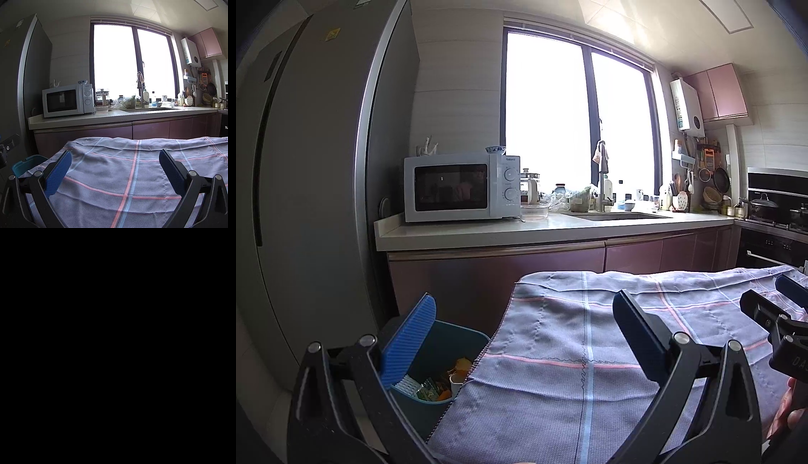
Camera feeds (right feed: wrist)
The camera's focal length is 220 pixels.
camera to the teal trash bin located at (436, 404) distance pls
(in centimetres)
~19.0 centimetres.
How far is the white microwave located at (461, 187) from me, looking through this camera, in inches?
~30.1 inches.
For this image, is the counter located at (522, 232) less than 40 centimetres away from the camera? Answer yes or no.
No.
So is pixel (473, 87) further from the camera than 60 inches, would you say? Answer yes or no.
No.
